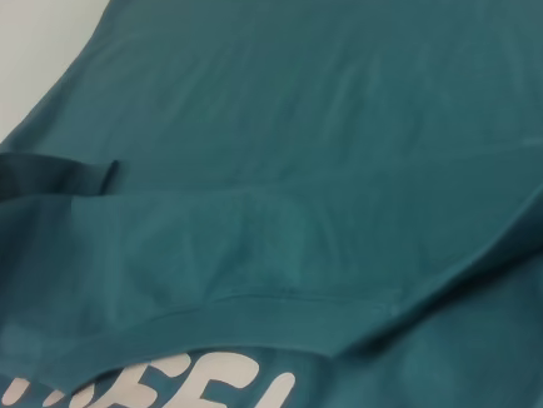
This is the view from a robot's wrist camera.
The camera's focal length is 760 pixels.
The surface at <390, 356> sits 278mm from the camera.
The distance from the camera to the surface at <202, 225> comes out to 397mm.
Between the surface at <81, 40> and the surface at <104, 130>, the distance is 182mm.
The distance from the camera to the surface at <214, 225> comes out to 392mm.
